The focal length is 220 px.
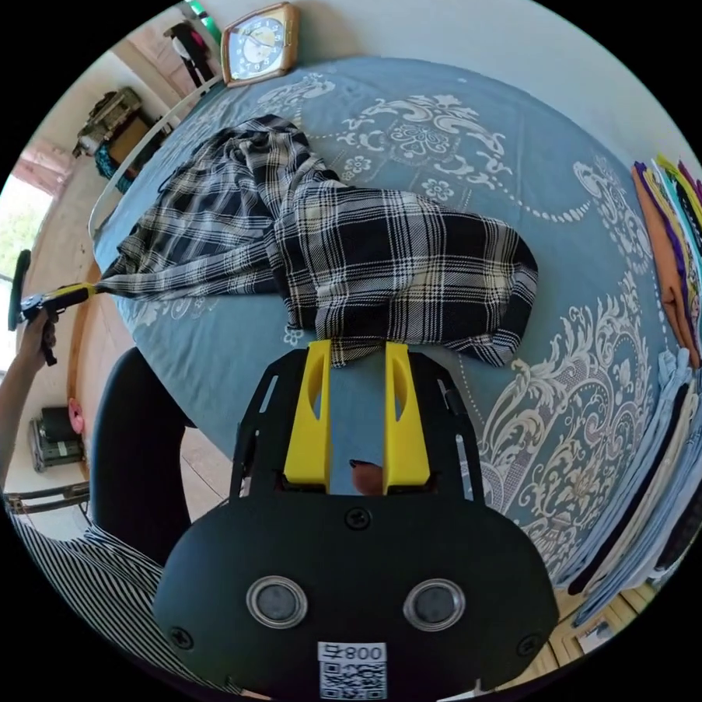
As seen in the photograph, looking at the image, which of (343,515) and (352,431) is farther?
(352,431)

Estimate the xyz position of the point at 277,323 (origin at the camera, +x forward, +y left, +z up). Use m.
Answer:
(0.249, 0.088, 0.032)

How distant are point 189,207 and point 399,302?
432mm

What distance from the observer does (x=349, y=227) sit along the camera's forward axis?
196 millimetres

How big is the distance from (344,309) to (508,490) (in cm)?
28.1

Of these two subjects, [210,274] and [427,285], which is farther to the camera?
[210,274]

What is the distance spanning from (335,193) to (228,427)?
30.3cm

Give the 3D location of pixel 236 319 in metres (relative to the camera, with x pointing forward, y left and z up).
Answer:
(0.260, 0.149, 0.041)

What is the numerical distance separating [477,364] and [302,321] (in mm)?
198

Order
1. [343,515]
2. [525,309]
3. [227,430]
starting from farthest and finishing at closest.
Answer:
[227,430], [525,309], [343,515]

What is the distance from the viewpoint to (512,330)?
0.202 metres

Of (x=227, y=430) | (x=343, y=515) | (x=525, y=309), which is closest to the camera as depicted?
(x=343, y=515)

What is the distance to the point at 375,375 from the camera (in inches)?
8.90

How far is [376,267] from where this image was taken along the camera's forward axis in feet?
0.673

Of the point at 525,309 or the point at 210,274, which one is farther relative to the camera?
the point at 210,274

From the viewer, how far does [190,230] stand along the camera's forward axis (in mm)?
290

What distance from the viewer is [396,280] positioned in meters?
0.204

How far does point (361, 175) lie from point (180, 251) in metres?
0.326

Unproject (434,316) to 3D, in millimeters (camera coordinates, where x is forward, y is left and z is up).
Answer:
(212, -85, 35)

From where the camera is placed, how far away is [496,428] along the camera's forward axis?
0.656 ft

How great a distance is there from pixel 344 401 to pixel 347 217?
0.190 m

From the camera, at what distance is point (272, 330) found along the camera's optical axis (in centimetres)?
24.9

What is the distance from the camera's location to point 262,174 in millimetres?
245
